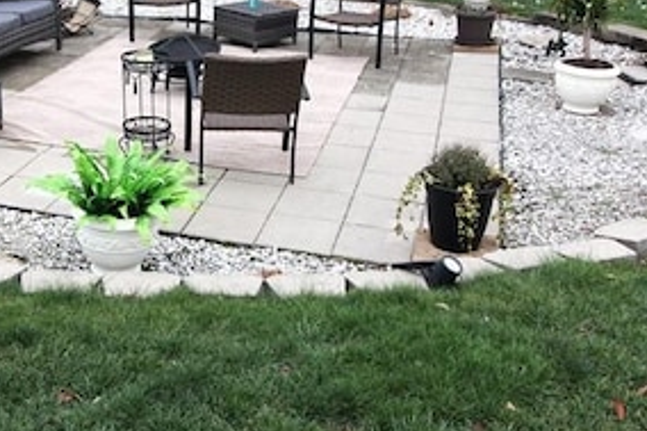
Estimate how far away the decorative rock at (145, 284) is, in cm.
358.2
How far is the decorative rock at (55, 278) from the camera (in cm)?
357.8
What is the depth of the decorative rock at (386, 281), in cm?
364.5
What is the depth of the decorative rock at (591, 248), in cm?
385.2
